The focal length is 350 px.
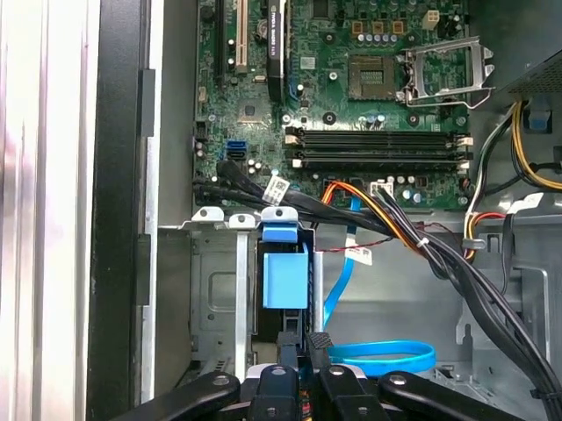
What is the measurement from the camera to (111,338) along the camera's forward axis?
14.8cm

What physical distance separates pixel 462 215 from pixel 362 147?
0.359 ft

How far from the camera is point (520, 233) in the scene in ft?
0.788

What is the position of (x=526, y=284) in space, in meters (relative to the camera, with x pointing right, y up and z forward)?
(0.215, -0.061, 0.300)

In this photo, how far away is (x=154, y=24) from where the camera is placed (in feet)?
0.528

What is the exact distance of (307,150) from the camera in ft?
0.998

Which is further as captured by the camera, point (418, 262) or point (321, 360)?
point (418, 262)

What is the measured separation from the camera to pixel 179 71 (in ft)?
0.857

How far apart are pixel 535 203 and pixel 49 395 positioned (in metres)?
0.429

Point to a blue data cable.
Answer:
[385, 358]

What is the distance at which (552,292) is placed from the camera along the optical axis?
212 millimetres

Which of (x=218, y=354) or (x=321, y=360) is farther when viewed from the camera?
(x=218, y=354)

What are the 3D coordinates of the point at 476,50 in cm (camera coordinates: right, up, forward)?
(16.6, 13.9, 29.0)

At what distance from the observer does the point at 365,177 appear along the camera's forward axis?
0.984 feet

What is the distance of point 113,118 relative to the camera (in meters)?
0.152

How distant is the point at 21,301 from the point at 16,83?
0.687 ft

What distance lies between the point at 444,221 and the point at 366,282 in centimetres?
8.9

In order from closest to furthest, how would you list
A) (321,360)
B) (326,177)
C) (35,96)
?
(321,360) < (326,177) < (35,96)
